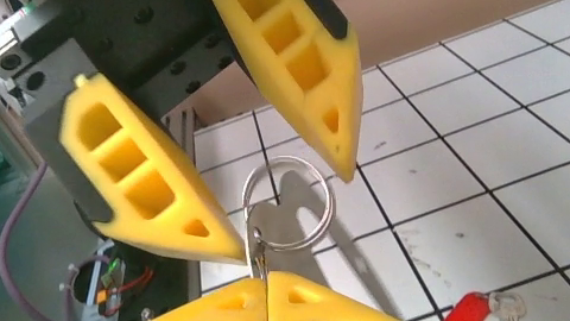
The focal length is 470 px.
**Question:** The gripper should steer clear of the small key seen at <506, 304>. Does that mean moving down or up in the image?
**Answer:** Up.

**Question:** In this photo, is the gripper on the left or the right side of the small key seen at <506, 304>?
**Answer:** Left.

**Question:** Would you say the red tag seen at <472, 310> sits to the right of the claw? (yes/no)
**Answer:** Yes.

